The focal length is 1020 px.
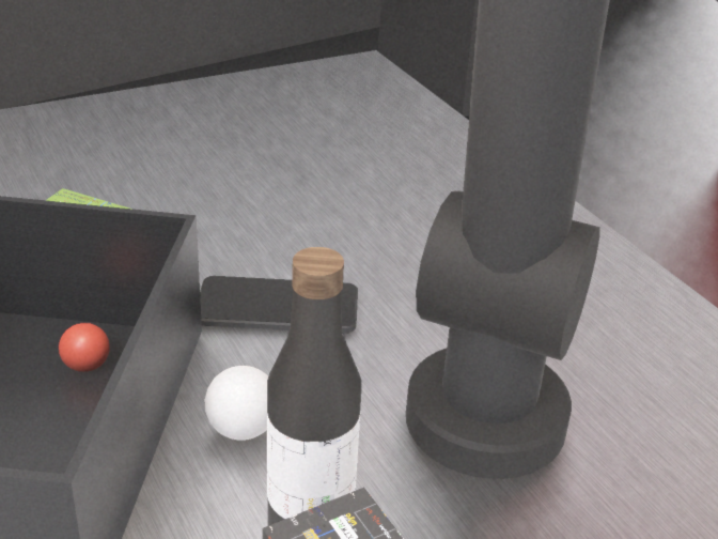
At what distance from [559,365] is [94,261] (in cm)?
41.0

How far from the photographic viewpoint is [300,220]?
3.504ft

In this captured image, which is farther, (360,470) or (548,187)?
(360,470)

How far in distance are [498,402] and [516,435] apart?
0.03 m

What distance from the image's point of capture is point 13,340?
88.0 centimetres

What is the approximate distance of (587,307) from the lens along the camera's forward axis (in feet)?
3.16

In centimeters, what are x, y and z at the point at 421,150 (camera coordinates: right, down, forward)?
(7.5, -14.2, 121.3)

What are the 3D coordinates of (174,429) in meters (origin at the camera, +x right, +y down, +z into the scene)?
(-0.144, 0.125, 0.804)

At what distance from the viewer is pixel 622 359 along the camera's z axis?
0.90 meters

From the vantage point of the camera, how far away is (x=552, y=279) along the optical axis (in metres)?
0.68

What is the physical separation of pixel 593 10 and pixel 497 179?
0.12 metres

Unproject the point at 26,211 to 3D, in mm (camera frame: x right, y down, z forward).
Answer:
(-273, -48, 848)

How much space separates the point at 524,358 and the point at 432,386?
94 mm

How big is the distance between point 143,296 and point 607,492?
41.8 centimetres

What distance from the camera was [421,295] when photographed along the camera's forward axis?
722 mm

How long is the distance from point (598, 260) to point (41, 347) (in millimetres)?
543

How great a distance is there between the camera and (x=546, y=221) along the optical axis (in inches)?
26.20

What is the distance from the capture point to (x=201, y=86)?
4.359ft

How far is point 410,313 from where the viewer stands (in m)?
0.94
